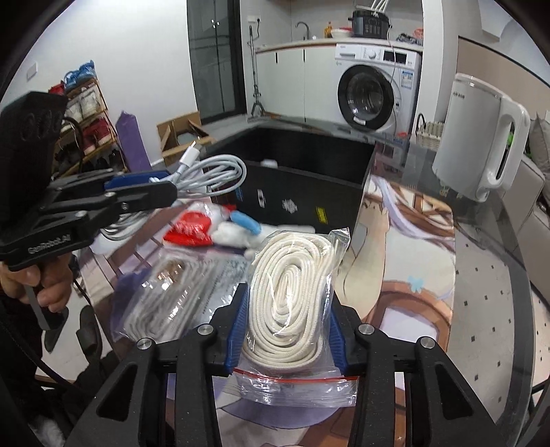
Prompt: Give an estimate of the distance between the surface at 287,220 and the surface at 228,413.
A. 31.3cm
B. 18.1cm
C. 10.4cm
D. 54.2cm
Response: B

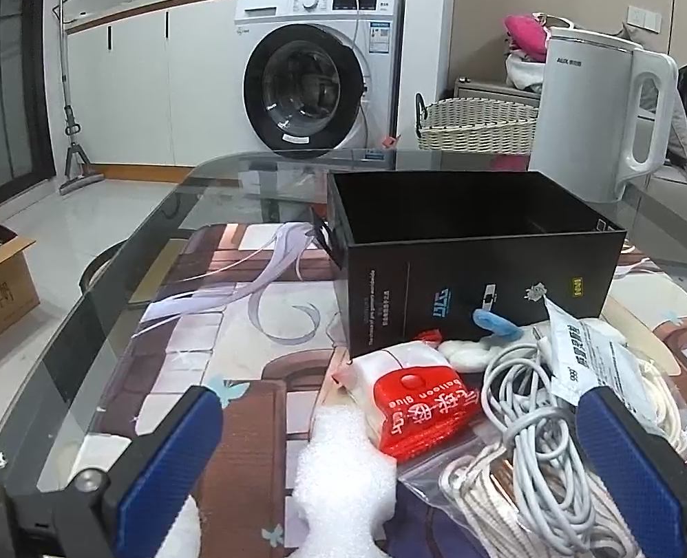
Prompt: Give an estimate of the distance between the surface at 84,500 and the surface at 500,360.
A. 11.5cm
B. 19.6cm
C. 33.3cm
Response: B

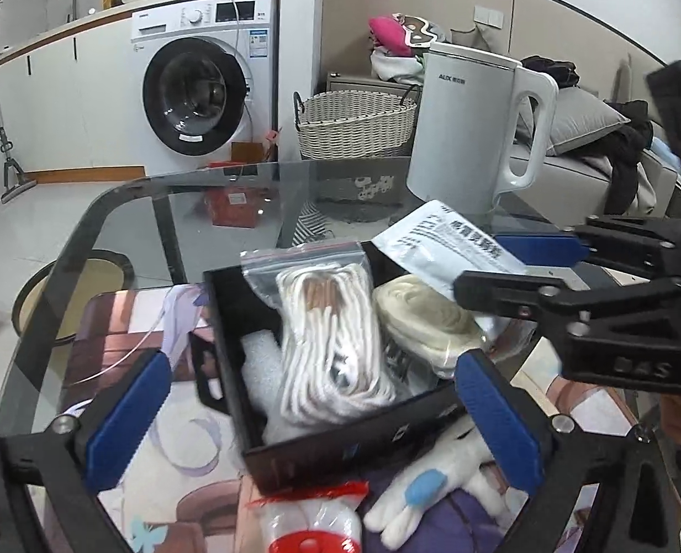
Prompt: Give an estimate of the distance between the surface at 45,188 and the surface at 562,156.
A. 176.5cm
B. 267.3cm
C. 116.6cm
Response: B

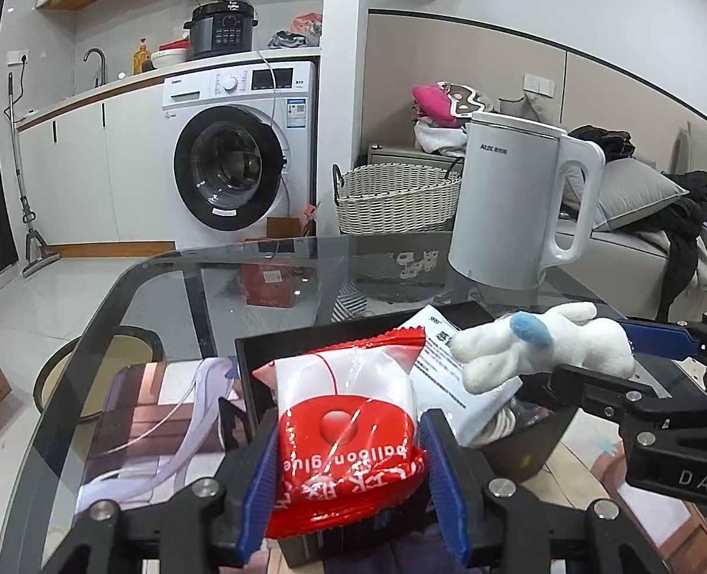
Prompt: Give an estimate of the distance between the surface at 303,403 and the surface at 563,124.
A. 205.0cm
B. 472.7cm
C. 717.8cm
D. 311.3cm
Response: A

